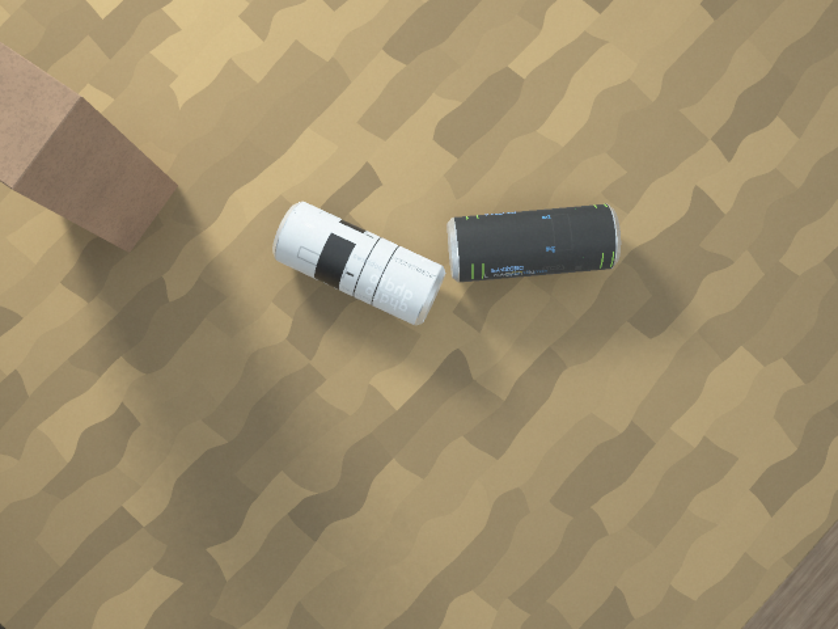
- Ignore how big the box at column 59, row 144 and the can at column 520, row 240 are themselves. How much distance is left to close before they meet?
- 23.3 centimeters.
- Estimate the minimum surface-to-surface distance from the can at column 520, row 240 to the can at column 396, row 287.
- 0.5 centimeters.
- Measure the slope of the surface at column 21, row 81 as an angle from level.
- 0°.
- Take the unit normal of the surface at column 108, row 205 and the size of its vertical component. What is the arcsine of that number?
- 0°.
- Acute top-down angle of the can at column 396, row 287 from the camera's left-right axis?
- 25°.
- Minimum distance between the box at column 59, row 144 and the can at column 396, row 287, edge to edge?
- 10.6 centimeters.
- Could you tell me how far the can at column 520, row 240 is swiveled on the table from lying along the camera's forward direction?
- 86°.
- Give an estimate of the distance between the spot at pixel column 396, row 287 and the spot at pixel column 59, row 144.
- 25.6 centimeters.
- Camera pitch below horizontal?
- 83°.
